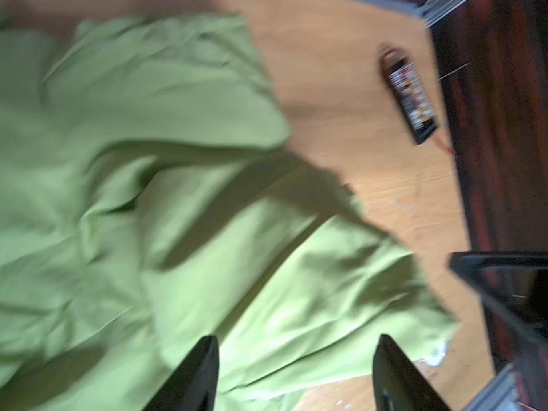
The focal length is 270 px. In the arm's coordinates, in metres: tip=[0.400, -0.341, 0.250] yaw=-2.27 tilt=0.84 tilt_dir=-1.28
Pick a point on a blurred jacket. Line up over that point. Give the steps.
Blurred jacket: pixel (105, 203)
Where the gripper would land: (215, 312)
Offset right in the picture ≈ -0.068 m
Offset up in the picture ≈ 0.070 m
Picture right, in the arm's axes = (cos(yaw), sin(yaw)) = (cos(-2.27), sin(-2.27)) = (-0.644, -0.765)
Picture up, in the arm's axes = (-sin(yaw), cos(yaw)) = (0.765, -0.644)
Move = offset right · picture right + offset up · picture up = -0.068 · (-0.644, -0.765) + 0.070 · (0.765, -0.644) = (0.097, 0.007) m
Goal = tip + move = (0.400, -0.341) + (0.097, 0.007) = (0.497, -0.334) m
Length of the move = √(0.097² + 0.007²) = 0.097 m
Lined up before the move (within 0.02 m)? 0.097 ≥ 0.02, so no
